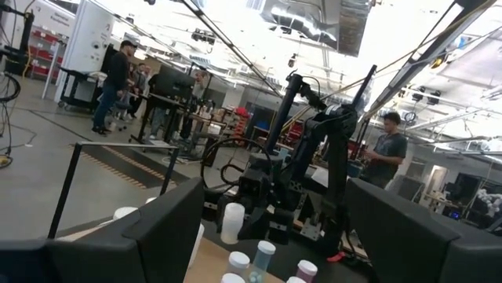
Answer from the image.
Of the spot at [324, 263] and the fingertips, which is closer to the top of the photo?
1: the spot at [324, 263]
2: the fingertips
2
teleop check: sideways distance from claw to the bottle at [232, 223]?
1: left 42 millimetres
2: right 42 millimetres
1
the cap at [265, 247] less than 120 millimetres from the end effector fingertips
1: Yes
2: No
2
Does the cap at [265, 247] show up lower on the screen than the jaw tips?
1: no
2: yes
2
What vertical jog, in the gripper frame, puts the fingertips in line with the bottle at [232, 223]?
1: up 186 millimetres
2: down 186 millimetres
2
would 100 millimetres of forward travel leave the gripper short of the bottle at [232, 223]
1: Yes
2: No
1
